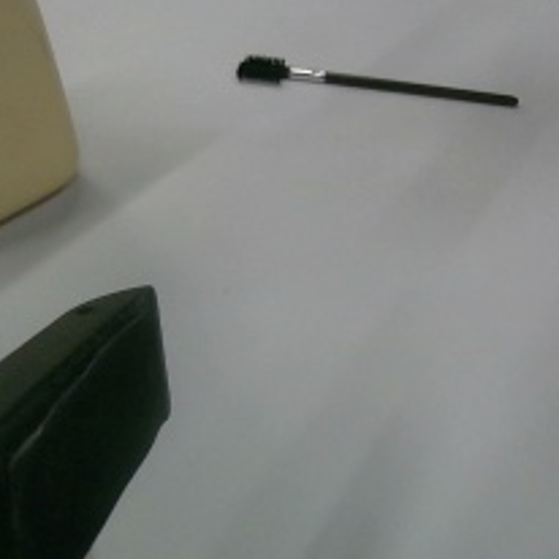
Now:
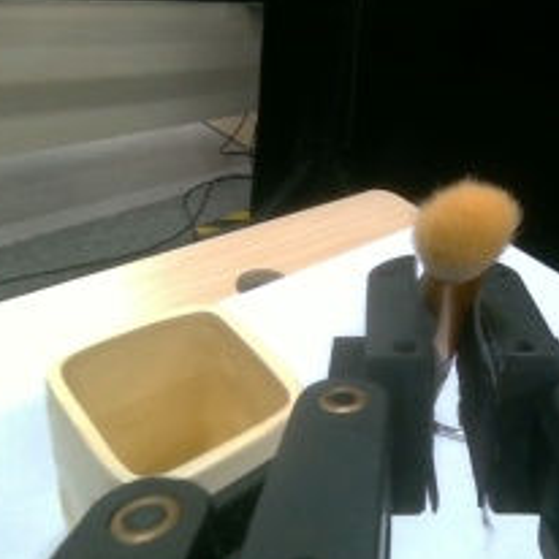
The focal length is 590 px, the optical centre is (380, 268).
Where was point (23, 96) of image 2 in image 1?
out of view
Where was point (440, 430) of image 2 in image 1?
[292, 74]
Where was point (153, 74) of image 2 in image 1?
out of view
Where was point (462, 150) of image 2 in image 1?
out of view
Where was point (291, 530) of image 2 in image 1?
on the gripper
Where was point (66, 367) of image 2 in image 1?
out of view
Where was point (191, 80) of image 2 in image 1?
out of view
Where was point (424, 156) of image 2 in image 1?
out of view
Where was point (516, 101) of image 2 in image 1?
out of view
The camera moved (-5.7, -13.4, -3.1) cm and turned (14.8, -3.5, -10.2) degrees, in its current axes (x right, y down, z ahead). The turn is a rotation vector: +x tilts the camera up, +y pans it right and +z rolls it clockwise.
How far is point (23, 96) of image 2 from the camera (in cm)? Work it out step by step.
Same point in image 1: out of view, so can't triangulate
Estimated depth ≈ 131.4 cm
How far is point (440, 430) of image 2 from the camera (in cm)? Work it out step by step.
Same point in image 1: (292, 74)
Lens distortion: small
Without the rotation = (292, 74) rotated by (-14.8, 3.5, 10.2) degrees = (353, 224)
Parallax in y = 224 - 430 = -206 px
Pixels from centre = 224 - 268 = -44 px
Depth = (focal length · move down - pixels from centre · move ahead) / parallax = (590 · (-13.4) - (-44) · (-3.1)) / (-206) = (-7906 - 136.4) / (-206) = -8042.4 / (-206) = 39.0 cm
